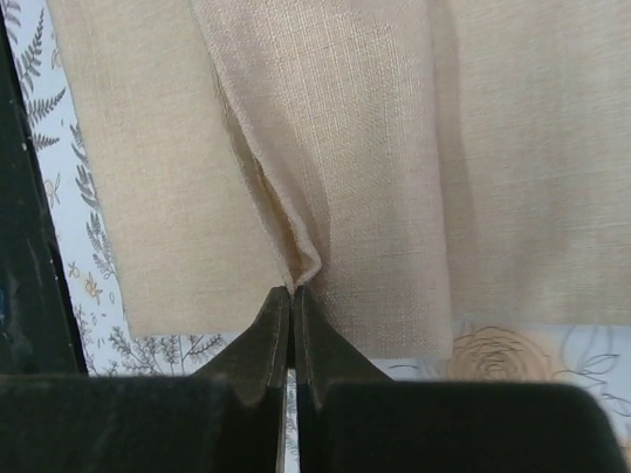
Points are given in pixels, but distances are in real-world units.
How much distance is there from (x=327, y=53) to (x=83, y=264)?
194 millimetres

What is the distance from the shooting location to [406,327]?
0.154m

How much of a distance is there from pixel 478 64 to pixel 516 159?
0.035 meters

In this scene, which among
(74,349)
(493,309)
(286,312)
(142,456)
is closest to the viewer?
(142,456)

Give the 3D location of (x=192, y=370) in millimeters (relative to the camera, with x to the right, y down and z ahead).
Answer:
(-65, 71, 241)

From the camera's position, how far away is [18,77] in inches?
10.14

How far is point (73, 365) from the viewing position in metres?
0.286

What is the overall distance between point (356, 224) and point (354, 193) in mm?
10

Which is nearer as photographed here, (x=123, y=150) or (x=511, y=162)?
(x=511, y=162)

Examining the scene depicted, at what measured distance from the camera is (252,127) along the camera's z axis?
0.521 ft

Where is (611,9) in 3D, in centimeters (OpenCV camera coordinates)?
(9.0, -6.9, 14.3)

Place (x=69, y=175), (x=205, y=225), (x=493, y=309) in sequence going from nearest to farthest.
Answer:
(x=493, y=309), (x=205, y=225), (x=69, y=175)

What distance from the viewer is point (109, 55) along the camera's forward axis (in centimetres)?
22.1

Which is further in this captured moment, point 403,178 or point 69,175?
point 69,175

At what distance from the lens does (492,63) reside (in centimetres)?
15.9

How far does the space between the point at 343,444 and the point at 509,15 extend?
16.3 centimetres

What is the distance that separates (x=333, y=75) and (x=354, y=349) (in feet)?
0.309

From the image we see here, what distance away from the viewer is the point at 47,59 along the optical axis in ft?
0.803

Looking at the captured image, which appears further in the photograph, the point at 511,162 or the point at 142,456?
the point at 511,162

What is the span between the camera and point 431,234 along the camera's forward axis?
0.149 metres

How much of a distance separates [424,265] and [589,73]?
0.080 meters

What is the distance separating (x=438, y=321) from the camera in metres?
0.152

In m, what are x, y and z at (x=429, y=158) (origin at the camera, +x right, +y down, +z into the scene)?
(0.036, -0.025, 0.148)
